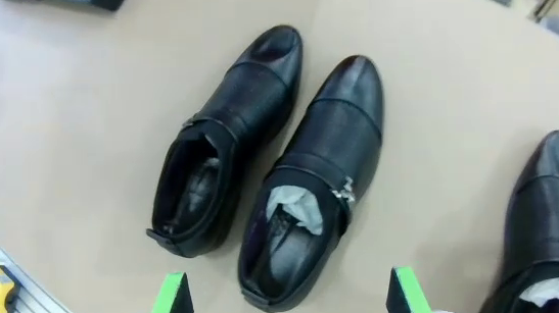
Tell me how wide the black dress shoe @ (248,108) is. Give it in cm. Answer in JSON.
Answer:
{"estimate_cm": 6.9}
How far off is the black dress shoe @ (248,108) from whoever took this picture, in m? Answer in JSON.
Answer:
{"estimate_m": 0.351}
